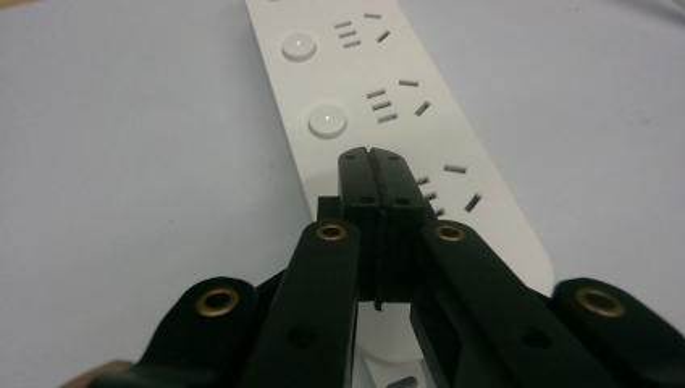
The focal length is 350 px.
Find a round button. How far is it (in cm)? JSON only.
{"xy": [327, 122], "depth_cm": 13.1}
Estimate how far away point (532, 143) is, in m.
0.16
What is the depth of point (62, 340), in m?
0.13
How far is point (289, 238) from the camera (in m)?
0.15
